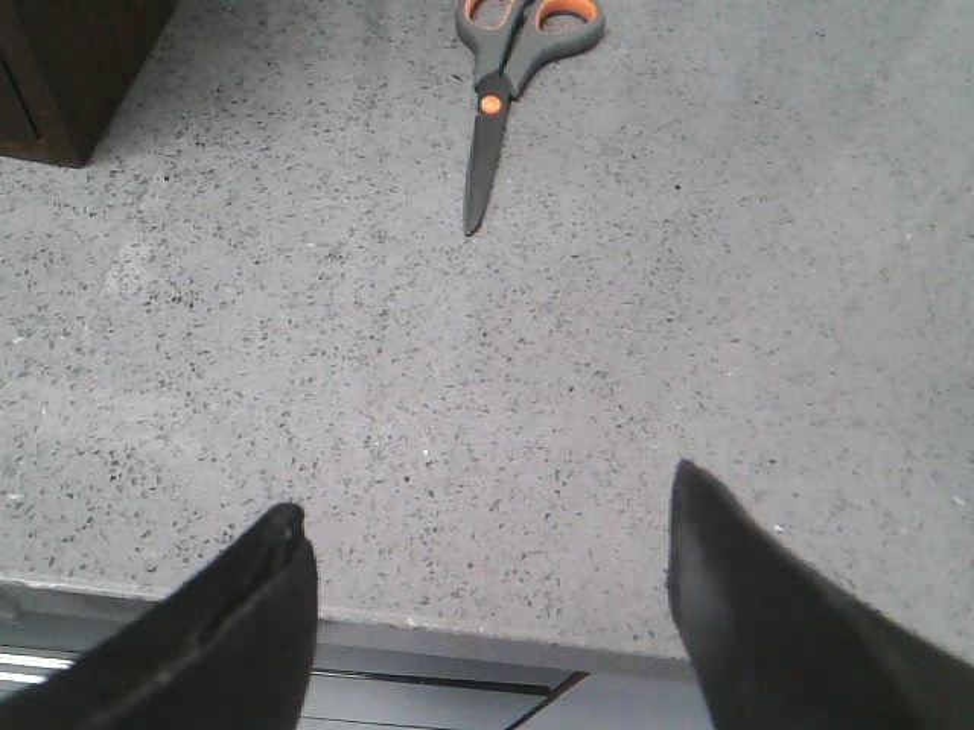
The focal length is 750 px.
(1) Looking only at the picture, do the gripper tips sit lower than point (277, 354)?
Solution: yes
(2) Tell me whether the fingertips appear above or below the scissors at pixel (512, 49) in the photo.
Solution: below
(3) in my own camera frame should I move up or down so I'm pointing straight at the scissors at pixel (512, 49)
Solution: up
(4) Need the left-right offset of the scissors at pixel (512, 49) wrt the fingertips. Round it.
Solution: 1 cm right
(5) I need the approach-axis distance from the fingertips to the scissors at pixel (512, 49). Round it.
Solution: roughly 33 cm
